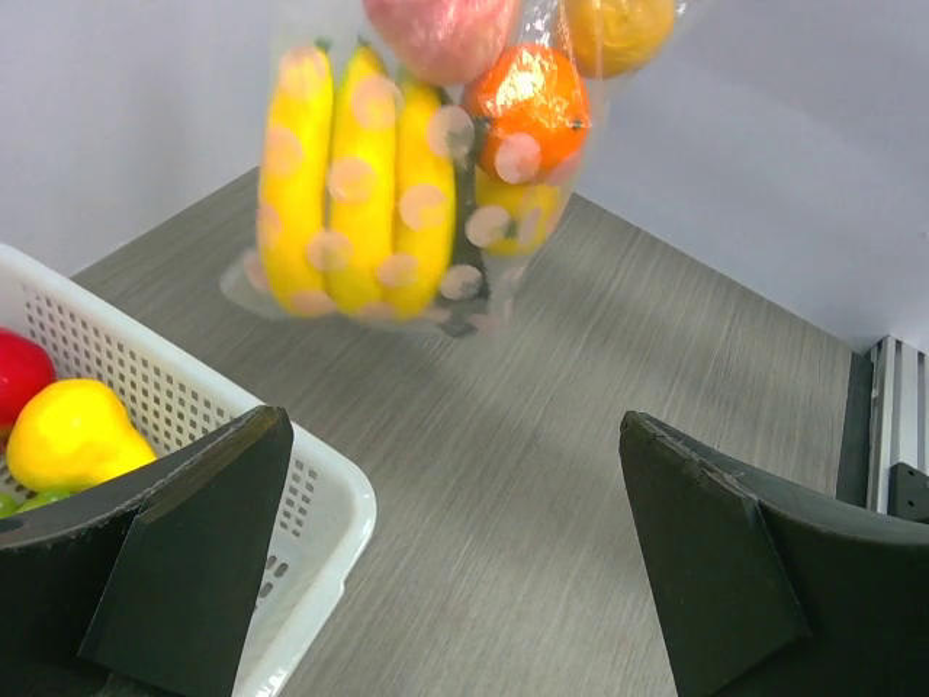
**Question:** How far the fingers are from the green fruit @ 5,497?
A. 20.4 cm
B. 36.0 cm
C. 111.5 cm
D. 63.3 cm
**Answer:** B. 36.0 cm

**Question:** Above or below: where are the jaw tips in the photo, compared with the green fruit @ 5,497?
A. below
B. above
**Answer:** B. above

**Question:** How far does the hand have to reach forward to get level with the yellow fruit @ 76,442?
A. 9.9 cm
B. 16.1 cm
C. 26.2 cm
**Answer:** A. 9.9 cm

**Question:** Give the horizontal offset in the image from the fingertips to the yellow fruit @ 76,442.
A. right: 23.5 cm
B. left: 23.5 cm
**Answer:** B. left: 23.5 cm

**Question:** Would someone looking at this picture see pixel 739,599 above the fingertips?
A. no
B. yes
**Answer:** A. no

